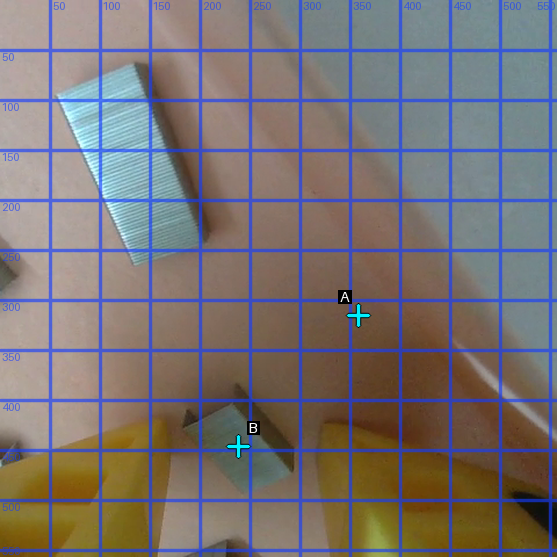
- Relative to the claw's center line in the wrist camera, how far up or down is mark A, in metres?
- 0.032 m up.
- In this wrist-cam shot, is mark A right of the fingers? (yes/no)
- Yes.
